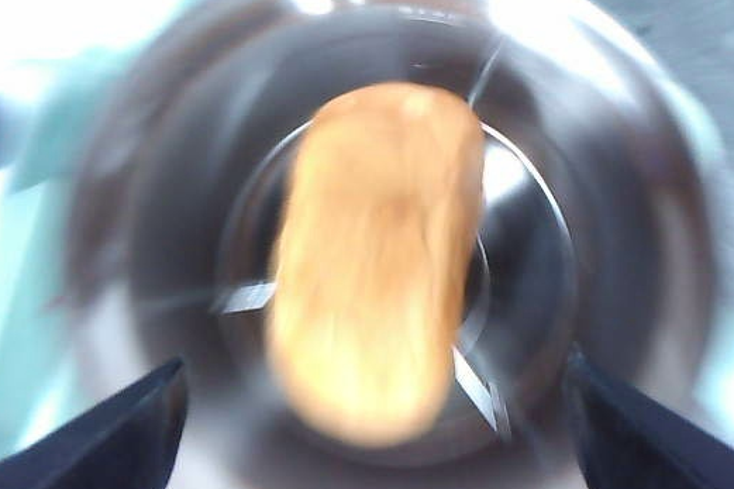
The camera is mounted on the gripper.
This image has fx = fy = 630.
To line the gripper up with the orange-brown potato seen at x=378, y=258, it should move 0.0 centimeters to the left and 1.1 centimeters up.
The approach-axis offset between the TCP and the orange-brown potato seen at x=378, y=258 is 3.2 centimeters.
